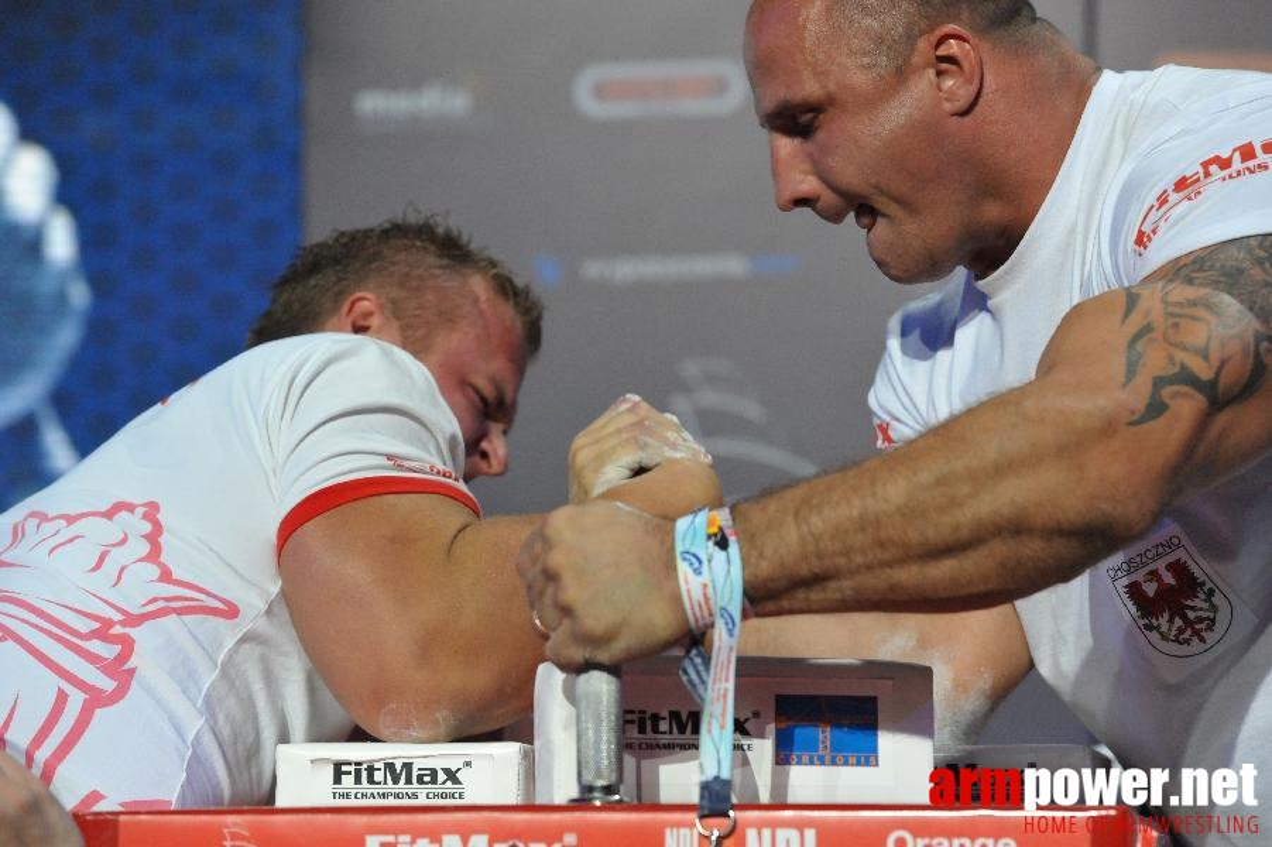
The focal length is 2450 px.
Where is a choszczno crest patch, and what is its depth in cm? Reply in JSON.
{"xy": [1172, 596], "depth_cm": 195.1}
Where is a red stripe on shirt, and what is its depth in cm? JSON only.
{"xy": [363, 491], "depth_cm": 183.9}
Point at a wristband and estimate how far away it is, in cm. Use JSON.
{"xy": [695, 572], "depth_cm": 159.3}
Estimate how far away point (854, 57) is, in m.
2.067
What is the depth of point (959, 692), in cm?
222.0
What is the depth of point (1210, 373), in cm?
161.2
